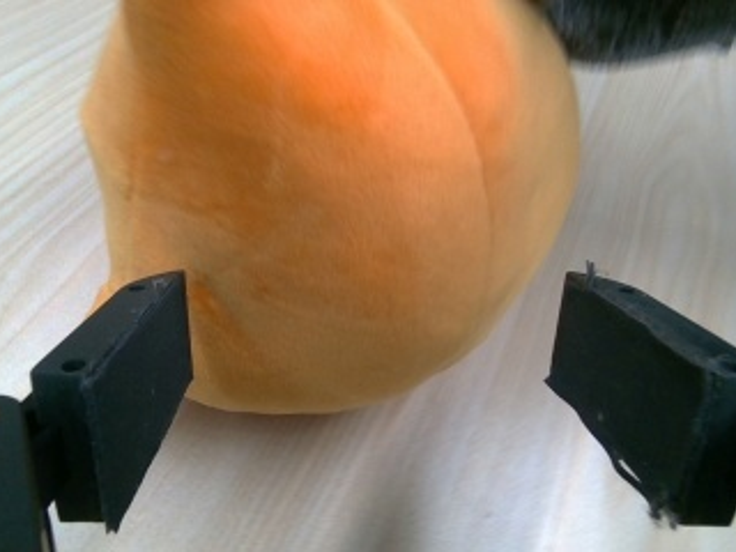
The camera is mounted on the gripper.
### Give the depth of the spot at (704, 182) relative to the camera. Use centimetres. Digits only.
24.3

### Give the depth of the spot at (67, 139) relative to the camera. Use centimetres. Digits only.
20.8

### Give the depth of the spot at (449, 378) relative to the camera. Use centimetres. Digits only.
16.6

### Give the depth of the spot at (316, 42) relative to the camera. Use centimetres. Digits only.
6.9

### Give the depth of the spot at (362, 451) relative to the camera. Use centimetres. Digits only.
14.7

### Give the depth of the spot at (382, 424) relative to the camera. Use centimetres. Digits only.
15.3

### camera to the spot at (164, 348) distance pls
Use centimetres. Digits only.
8.4

